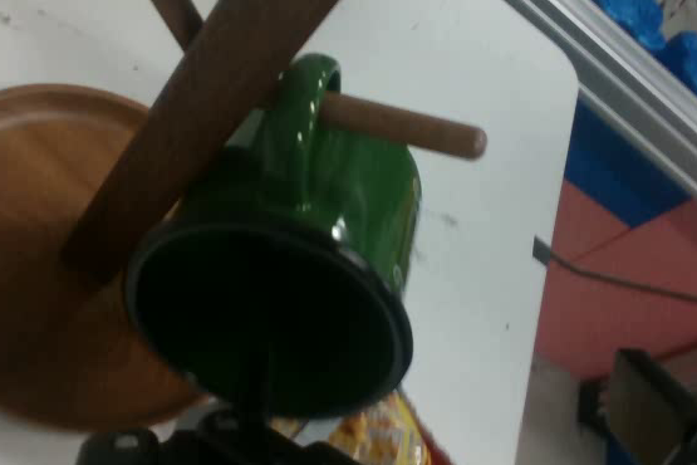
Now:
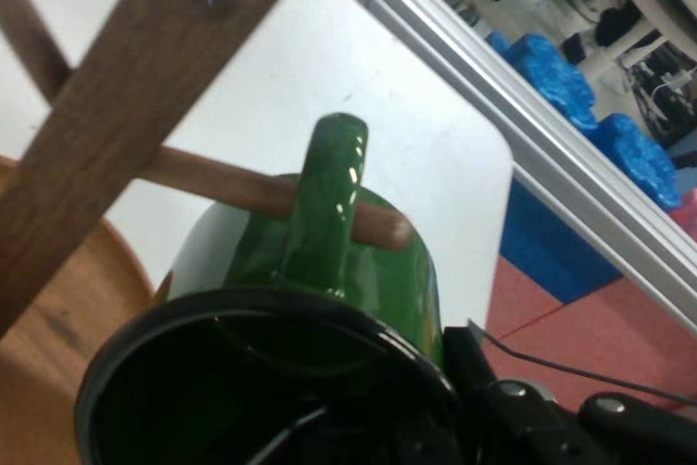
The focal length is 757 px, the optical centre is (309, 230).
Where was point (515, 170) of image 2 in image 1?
[581, 92]
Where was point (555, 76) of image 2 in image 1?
out of view
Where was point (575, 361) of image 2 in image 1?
[642, 282]
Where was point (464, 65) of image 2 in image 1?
out of view
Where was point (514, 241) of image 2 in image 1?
[580, 165]
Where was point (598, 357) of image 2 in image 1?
[665, 278]
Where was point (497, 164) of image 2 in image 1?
[563, 86]
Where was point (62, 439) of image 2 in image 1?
hidden
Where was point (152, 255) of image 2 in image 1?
hidden
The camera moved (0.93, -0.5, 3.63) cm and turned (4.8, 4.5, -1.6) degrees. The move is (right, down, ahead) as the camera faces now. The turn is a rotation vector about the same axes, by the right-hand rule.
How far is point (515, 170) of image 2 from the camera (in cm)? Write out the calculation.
Match in image 1: (581, 92)
Lens distortion: small
Without the rotation = (581, 92) rotated by (-4.8, -4.5, 1.6) degrees = (516, 166)
Disparity in y = 166 − 170 = -4 px, too small to triangulate
Estimated depth ≈ 81.7 cm
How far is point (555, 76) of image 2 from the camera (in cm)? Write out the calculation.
Match in image 1: out of view, so can't triangulate
Estimated depth ≈ 87.7 cm
